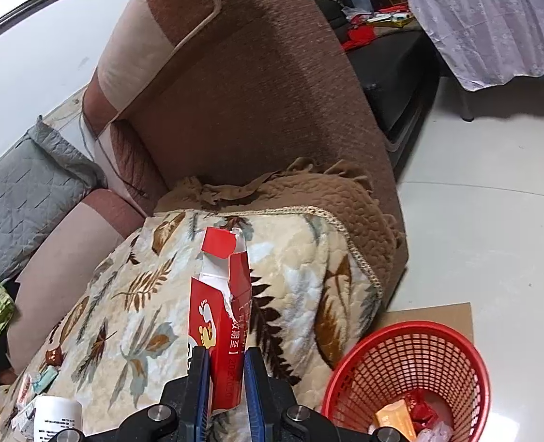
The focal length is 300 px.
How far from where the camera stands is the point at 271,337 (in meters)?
0.349

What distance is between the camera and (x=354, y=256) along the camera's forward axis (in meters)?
0.453

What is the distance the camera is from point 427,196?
0.981 metres

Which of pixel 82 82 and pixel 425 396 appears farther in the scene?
pixel 82 82

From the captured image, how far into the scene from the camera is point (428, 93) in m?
1.438

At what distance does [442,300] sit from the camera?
0.657 meters

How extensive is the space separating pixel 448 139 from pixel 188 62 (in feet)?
3.893

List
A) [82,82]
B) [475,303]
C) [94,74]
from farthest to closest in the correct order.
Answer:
[82,82] → [94,74] → [475,303]

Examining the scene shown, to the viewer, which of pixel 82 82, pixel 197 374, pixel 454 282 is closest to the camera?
pixel 197 374

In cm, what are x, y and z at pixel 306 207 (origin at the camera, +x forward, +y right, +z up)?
(45.2, 5.2, 2.1)

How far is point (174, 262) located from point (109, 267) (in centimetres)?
36.2

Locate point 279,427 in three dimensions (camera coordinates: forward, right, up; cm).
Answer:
(6.9, 0.4, -5.7)

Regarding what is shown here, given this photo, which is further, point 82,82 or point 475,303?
point 82,82

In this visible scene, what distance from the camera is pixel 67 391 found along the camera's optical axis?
1.315 feet

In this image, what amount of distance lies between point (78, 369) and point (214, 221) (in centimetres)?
42.2

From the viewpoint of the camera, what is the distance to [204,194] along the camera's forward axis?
2.280 feet

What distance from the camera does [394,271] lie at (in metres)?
0.677

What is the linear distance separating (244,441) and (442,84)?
2.311m

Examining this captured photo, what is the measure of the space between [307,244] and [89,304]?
60.2 centimetres

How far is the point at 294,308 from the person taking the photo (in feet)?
1.226

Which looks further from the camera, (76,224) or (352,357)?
(76,224)

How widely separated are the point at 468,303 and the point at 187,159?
0.783 m

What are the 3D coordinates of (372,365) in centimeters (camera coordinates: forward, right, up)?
(36.3, 14.8, -19.2)
